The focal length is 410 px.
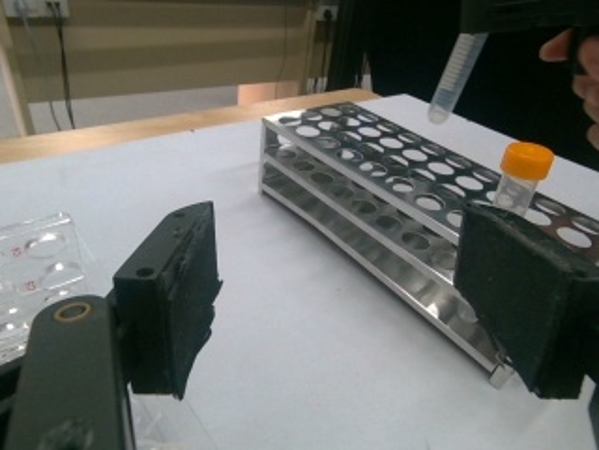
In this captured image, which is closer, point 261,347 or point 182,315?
point 182,315

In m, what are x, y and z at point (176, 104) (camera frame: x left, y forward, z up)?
(0.703, 2.316, 0.691)

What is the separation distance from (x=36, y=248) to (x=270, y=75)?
5.625 ft

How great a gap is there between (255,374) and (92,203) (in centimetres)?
20.9

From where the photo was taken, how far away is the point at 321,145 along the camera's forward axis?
0.302 metres

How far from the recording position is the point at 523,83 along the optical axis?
3.579 ft

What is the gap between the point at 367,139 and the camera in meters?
0.317

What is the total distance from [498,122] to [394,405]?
3.832ft

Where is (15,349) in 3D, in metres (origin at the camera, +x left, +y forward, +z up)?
(0.100, 0.141, -0.044)

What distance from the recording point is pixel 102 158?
393mm

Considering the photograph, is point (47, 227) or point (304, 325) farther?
point (304, 325)

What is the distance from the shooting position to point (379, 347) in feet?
0.804

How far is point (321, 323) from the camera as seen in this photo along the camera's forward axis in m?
0.256

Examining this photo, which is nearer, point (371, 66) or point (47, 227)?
point (47, 227)

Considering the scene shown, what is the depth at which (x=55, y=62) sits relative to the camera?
52.21 inches

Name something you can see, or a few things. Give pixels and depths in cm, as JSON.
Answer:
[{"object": "tray", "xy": [0, 282], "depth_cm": 16.1}]

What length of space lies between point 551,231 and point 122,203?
312mm

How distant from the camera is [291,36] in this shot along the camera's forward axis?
171.8 cm
